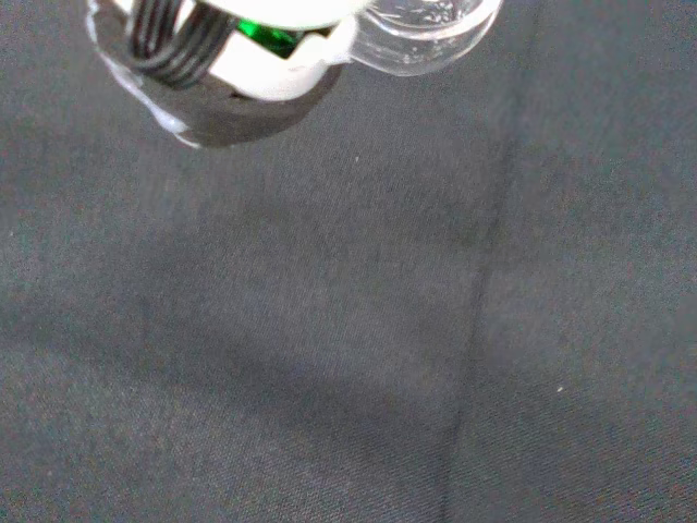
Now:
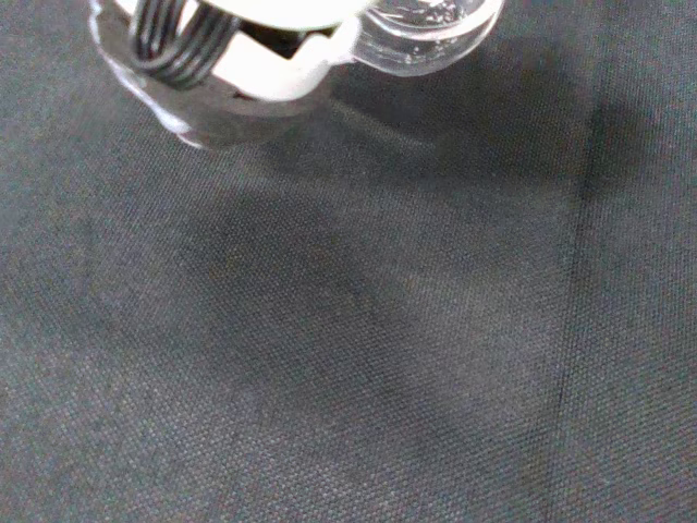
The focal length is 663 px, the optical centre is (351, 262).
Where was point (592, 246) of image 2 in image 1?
[488, 318]
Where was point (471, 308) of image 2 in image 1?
[404, 360]
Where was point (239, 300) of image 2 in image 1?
[246, 351]
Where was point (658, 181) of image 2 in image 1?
[535, 272]
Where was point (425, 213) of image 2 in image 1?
[376, 291]
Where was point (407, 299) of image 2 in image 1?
[361, 353]
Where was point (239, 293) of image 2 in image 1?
[246, 347]
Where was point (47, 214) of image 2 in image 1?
[112, 287]
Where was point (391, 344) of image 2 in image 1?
[349, 384]
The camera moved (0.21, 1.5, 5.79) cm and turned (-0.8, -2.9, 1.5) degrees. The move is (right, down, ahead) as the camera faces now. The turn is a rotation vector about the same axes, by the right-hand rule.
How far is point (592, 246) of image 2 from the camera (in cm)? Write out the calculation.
In image 1: (488, 318)
Lens distortion: small
With the camera's turn undone = (488, 318) rotated by (0.8, 2.9, -1.5) degrees = (525, 305)
Disparity in x = 525 - 592 = -67 px
Pixels from centre = 525 - 351 = 174 px
Depth = (focal length * move right - pixels from centre * move ahead) / disparity = (663 * 0.21 - 174 * 5.79) / (-67) = (139.23 - 1007.46) / (-67) = -868.23 / (-67) = 13.0 cm
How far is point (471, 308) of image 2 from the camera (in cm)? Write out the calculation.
In image 1: (404, 360)
Lens distortion: small
With the camera's turn undone = (404, 360) rotated by (0.8, 2.9, -1.5) degrees = (440, 349)
Disparity in y = 349 - 308 = 41 px
Pixels from centre = 349 - 262 = 87 px
Depth = (focal length * move down - pixels from centre * move ahead) / disparity = (663 * 1.5 - 87 * 5.79) / 41 = (994.5 - 503.73) / 41 = 490.77 / 41 = 12.0 cm
